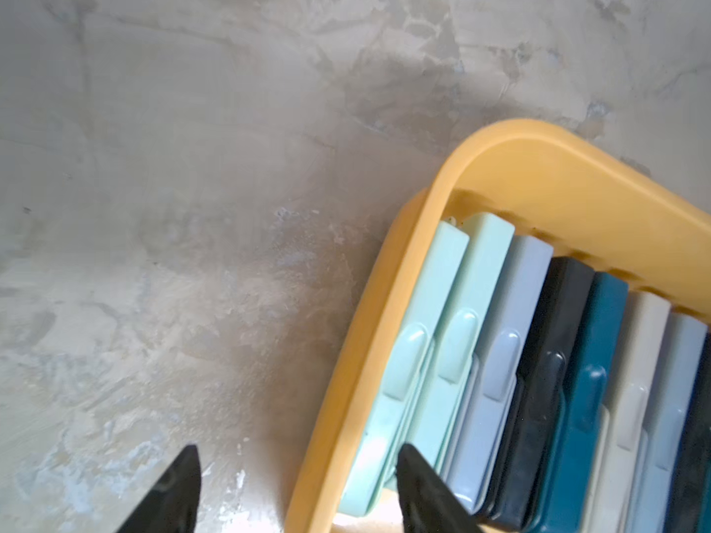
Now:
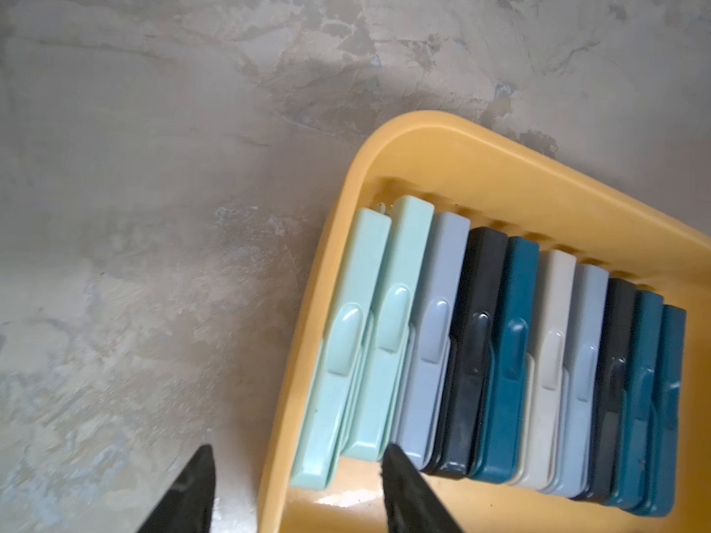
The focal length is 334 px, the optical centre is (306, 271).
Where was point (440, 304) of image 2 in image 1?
[511, 336]
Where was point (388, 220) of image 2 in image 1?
[466, 238]
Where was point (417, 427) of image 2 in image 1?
[470, 469]
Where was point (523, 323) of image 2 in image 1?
[602, 371]
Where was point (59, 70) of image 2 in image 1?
[134, 50]
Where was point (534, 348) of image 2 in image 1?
[611, 401]
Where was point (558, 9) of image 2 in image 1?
[666, 24]
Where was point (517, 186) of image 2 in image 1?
[615, 219]
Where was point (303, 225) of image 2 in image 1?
[364, 234]
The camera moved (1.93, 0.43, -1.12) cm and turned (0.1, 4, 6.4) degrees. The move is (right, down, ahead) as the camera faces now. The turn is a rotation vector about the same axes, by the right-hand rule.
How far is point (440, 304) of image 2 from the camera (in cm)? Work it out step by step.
In image 1: (511, 336)
Lens distortion: small
Without the rotation = (511, 336) rotated by (-0.1, -4, -6.4) degrees = (486, 313)
Parallax in x = 486 - 440 = 46 px
Pixels from centre = 486 - 306 = 180 px
Depth = (focal length · move right - pixels from centre · move ahead) / parallax = (334 · 1.93 - 180 · (-1.12)) / 46 = (644.62 - (-201.6)) / 46 = 846.22 / 46 = 18.4 cm
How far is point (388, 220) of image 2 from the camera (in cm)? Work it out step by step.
In image 1: (466, 238)
Lens distortion: small
Without the rotation = (466, 238) rotated by (-0.1, -4, -6.4) degrees = (434, 224)
Parallax in x = 434 - 388 = 46 px
Pixels from centre = 434 - 306 = 128 px
Depth = (focal length · move right - pixels from centre · move ahead) / parallax = (334 · 1.93 - 128 · (-1.12)) / 46 = (644.62 - (-143.36)) / 46 = 787.98 / 46 = 17.1 cm
